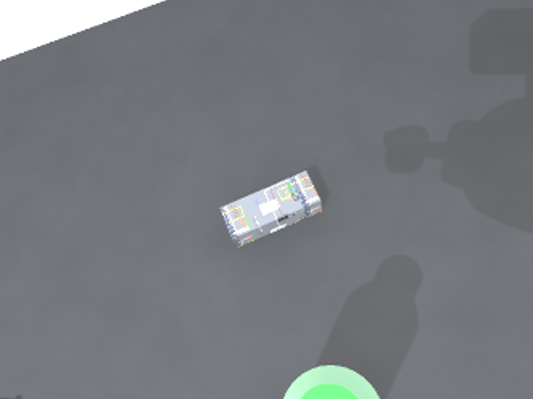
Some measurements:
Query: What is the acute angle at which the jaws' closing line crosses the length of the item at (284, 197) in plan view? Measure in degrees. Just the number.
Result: 22
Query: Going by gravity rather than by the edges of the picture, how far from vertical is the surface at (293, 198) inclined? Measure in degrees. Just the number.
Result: 90
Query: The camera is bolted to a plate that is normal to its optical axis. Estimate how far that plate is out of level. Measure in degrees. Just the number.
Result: 24
